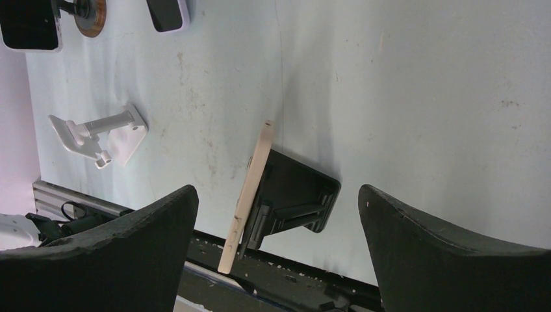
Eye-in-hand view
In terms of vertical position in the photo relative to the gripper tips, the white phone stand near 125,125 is further up.
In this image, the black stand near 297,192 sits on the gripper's right.
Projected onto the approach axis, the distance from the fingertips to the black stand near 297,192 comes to 92 mm.
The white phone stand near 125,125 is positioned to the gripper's left.
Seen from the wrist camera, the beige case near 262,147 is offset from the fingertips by 12 mm left.
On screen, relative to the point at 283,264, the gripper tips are higher.
